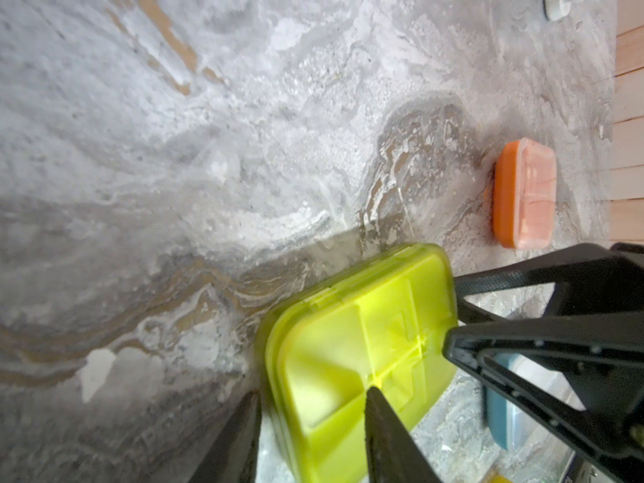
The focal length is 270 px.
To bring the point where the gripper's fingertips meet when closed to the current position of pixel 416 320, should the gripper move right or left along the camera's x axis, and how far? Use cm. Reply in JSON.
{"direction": "right", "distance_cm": 4.2}

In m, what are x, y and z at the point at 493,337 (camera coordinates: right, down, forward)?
(0.068, 0.036, 0.109)

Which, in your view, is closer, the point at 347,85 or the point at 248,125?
the point at 248,125

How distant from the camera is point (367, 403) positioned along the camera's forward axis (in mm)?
86

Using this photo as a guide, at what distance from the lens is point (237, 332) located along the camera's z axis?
0.299 feet

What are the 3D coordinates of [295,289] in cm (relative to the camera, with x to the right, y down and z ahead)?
(-1.1, 1.7, 10.4)

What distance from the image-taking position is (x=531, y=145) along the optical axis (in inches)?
7.27

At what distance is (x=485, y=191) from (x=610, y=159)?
0.382 metres

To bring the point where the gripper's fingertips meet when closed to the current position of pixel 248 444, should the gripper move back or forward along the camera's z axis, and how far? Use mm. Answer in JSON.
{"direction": "back", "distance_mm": 19}

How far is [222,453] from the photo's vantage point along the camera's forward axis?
65mm

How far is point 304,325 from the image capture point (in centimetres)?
8.5

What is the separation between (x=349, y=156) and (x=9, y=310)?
0.371ft

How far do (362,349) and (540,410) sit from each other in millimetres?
80

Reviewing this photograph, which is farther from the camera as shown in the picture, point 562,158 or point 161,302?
point 562,158

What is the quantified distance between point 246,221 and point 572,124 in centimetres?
37.1

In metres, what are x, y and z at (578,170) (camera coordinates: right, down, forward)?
(0.292, -0.075, 0.323)

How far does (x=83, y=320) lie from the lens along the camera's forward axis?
0.067m

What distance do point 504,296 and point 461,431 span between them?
0.099 m

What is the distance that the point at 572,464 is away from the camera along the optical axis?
1.200ft

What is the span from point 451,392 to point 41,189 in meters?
0.217

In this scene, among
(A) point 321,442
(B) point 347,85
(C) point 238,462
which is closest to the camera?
(C) point 238,462

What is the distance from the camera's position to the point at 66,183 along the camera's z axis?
64mm

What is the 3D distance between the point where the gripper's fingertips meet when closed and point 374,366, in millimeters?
25

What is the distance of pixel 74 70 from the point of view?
0.064 metres

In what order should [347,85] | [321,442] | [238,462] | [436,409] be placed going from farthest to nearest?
[436,409] > [347,85] > [321,442] > [238,462]

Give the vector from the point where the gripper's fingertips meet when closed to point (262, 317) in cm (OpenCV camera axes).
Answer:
(-1.8, -2.7, 0.2)
